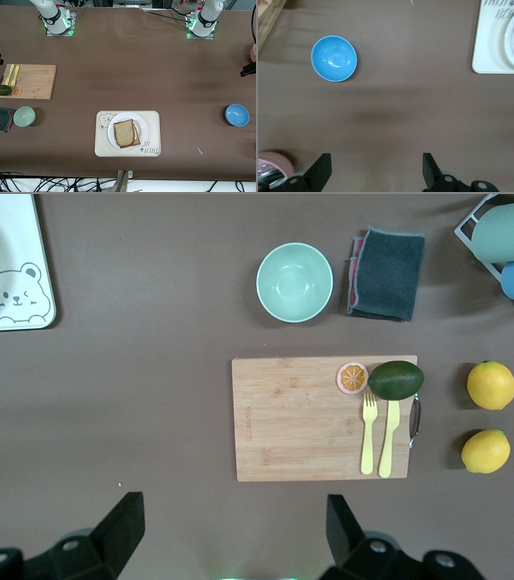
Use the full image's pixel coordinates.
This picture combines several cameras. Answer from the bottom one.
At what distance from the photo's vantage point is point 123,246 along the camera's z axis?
1.737 ft

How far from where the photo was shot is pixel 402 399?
1.674ft

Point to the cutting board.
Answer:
(314,422)

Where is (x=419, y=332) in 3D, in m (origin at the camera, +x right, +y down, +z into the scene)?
(0.286, -0.100, 0.550)

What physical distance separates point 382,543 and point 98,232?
61.6 cm

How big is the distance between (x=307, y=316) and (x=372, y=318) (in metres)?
0.128

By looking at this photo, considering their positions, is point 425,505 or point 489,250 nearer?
point 489,250

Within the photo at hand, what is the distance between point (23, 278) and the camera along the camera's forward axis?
1.767 feet

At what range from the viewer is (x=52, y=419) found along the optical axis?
595mm

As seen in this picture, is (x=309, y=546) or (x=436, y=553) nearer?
(x=436, y=553)

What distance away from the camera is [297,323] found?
1.810ft

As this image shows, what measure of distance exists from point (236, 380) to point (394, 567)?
476mm

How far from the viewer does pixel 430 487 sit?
2.007 feet

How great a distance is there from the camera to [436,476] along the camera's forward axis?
0.607m

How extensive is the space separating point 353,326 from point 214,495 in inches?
16.54

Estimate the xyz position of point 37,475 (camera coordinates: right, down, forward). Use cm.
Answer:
(-44.5, 17.4, 61.8)

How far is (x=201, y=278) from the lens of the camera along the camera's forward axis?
0.538 meters

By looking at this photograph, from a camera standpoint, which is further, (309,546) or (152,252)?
(309,546)
